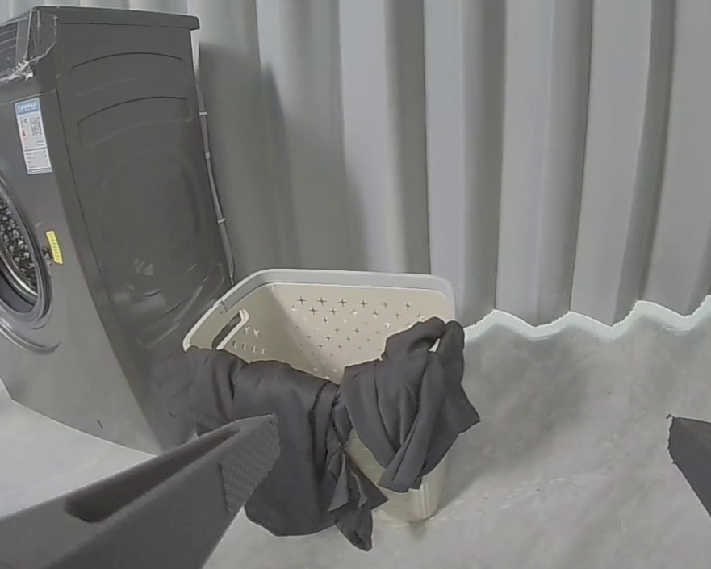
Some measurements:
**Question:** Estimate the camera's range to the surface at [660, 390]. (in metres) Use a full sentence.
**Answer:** Looking through the camera, the surface at [660, 390] is about 0.780 m away.

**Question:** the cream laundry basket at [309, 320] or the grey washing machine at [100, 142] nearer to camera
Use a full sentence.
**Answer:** Weighing the cream laundry basket at [309, 320] against the grey washing machine at [100, 142] for camera distance, the nearer is the grey washing machine.

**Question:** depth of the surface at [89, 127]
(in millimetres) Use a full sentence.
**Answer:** The distance between the lens and the surface at [89, 127] is 607 mm.

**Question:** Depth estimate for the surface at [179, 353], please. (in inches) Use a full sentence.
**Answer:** The surface at [179, 353] is at a depth of 34.4 in.

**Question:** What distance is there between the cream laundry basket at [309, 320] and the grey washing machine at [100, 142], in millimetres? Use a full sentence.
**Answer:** As the crow flies, the cream laundry basket at [309, 320] to the grey washing machine at [100, 142] is 472 mm.

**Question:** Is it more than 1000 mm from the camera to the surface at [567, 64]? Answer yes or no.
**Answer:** no

